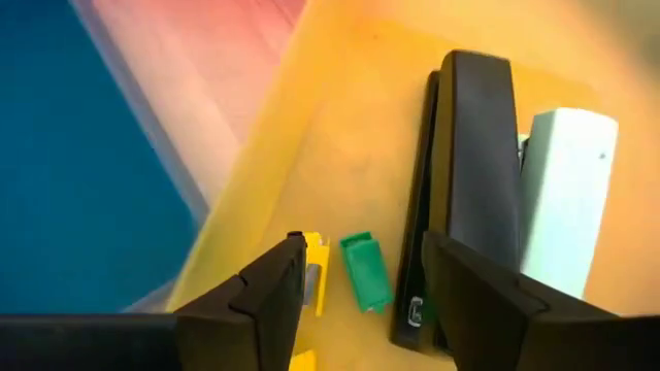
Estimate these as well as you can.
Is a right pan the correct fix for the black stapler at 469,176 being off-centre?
Yes
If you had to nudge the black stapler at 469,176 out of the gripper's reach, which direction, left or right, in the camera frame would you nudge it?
Right
